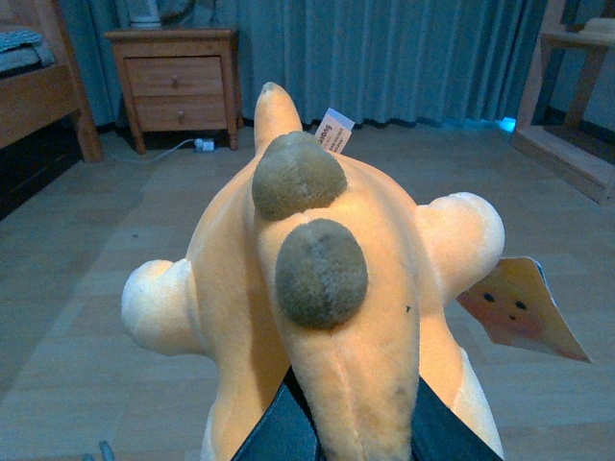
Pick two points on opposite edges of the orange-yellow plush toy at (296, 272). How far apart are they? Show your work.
Real span ≈ 15.8 cm
Edges: (134, 272), (488, 272)
Apparent span = 488 - 134 = 354 px
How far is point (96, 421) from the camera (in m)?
0.663
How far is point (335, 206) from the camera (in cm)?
8.0
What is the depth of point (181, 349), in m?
0.157
